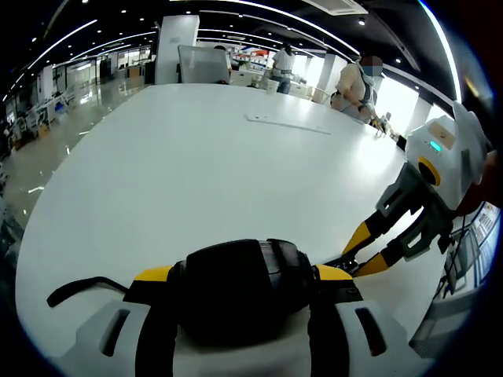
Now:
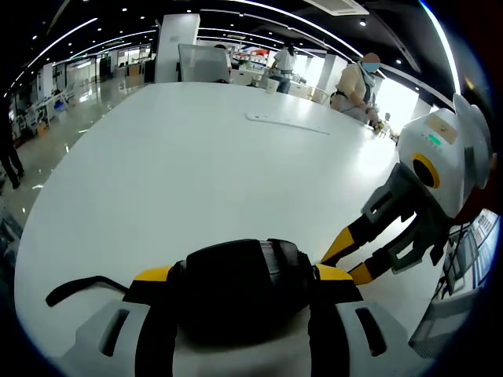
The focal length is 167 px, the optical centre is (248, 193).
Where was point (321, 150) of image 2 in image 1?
[322, 150]
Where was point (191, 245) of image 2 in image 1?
[191, 245]
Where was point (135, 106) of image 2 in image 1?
[135, 108]
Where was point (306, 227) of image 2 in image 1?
[307, 227]
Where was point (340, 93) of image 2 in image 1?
[339, 93]
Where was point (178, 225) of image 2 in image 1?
[179, 225]
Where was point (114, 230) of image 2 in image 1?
[115, 231]
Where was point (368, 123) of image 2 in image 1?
[368, 123]
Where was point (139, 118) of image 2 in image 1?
[139, 119]
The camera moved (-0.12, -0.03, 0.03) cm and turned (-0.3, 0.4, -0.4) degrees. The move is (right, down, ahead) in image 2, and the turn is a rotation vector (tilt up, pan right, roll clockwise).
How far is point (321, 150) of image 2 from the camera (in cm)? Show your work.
Match in image 1: (322, 150)
Lens distortion: too large to triangulate
Depth by eye ≈ 39.8 cm
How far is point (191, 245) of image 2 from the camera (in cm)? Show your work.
Match in image 1: (191, 245)
Lens distortion: small
Corrected for the turn = (191, 245) rotated by (0.3, -0.4, 0.4) degrees = (189, 244)
Disparity in x = 189 - 191 = -2 px, too small to triangulate
Depth by eye ≈ 15.7 cm
